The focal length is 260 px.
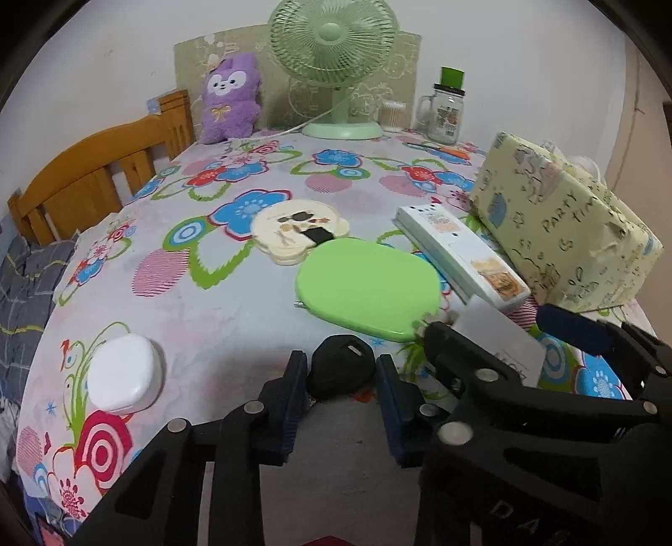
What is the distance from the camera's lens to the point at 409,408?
0.237ft

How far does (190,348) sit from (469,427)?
0.143 meters

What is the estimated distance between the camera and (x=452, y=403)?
115 mm

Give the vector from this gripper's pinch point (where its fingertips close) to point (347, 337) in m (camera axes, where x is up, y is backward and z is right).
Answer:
(0.012, -0.004, 0.005)

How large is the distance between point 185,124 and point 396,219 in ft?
1.884

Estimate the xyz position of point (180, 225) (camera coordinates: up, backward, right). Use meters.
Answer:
(0.068, -0.217, -0.158)

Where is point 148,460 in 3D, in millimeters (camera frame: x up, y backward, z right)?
(-44, -43, -50)

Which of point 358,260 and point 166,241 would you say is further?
point 166,241

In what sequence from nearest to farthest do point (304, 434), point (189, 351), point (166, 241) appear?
1. point (304, 434)
2. point (189, 351)
3. point (166, 241)

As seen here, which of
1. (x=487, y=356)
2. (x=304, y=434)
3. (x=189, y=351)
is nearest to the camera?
(x=487, y=356)

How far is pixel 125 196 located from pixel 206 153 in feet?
1.363

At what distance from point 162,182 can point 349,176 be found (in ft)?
0.952

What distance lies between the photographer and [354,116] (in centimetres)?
53.6

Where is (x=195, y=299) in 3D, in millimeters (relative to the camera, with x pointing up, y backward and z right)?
(-4, -155, -96)

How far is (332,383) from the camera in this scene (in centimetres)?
11.6

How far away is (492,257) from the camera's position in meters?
0.165

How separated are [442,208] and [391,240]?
59 millimetres

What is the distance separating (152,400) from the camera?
0.104 metres

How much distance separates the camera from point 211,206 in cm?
24.2

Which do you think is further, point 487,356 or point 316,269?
point 316,269

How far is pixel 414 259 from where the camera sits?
17.6 centimetres

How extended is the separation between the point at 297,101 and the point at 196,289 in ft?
1.844

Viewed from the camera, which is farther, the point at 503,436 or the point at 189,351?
the point at 189,351

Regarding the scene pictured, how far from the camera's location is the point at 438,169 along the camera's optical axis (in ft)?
1.107

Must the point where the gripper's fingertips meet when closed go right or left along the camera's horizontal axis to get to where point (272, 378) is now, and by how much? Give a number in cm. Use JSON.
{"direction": "left", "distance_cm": 3.3}

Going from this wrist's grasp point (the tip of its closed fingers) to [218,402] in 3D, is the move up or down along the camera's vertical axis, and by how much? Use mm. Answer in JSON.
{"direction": "down", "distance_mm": 20}

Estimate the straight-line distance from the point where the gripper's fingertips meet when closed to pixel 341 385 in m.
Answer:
0.017
